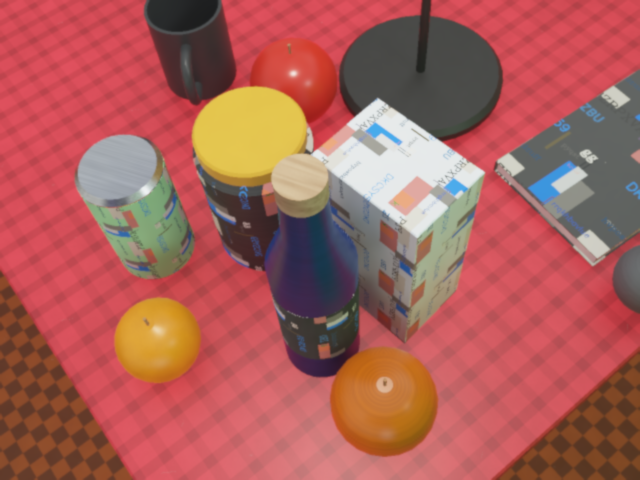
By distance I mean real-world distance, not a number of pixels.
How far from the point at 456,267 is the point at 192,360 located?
8.36 inches

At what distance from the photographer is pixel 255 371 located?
0.57 meters

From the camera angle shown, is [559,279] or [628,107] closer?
[559,279]

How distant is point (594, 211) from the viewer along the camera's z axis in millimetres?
613

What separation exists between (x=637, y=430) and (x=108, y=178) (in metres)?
0.96

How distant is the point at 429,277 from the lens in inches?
20.04

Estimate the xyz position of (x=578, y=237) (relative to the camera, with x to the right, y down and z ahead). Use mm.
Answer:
(214, -2, 601)

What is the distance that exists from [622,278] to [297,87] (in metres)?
0.31

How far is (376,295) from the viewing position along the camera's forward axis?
0.55 metres

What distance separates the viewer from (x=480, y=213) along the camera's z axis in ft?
2.08

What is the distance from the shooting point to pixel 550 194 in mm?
624

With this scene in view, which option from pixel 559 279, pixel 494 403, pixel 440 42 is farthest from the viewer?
pixel 440 42

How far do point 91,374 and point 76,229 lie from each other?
0.14 meters

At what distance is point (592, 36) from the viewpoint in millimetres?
731

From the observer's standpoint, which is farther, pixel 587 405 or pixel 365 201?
pixel 587 405

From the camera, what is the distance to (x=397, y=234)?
1.475ft

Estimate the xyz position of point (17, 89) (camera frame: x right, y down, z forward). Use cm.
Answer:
(-30.8, -15.3, 73.9)

